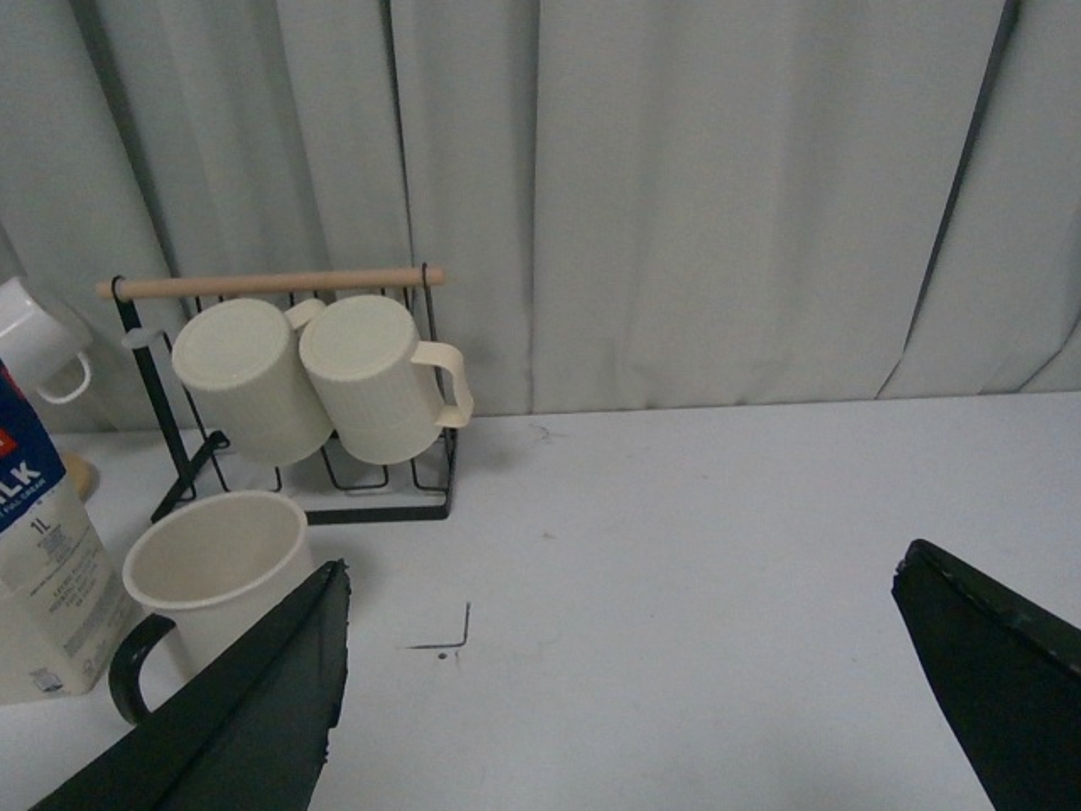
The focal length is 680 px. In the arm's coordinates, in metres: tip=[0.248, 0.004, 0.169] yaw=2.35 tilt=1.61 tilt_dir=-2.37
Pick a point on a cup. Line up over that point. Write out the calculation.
Cup: pixel (369, 364)
Spot straight below the gripper: below the picture
Offset right in the picture ~ -0.118 m
Offset up in the picture ~ 0.303 m
Picture right, in the arm's axes = (cos(yaw), sin(yaw)) = (cos(2.35), sin(2.35)) = (-0.703, 0.711)
Picture up, in the arm's axes = (-sin(yaw), cos(yaw)) = (-0.711, -0.703)
Move = offset right * picture right + offset up * picture up = -0.118 * (-0.703, 0.711) + 0.303 * (-0.711, -0.703) = (-0.132, -0.297) m
Target = tip + move = (0.248, 0.004) + (-0.132, -0.297) = (0.116, -0.293) m
Length of the move = sqrt((-0.132)**2 + (-0.297)**2) = 0.325 m
Lined up before the move (within 0.02 m)? 0.325 >= 0.02, so no
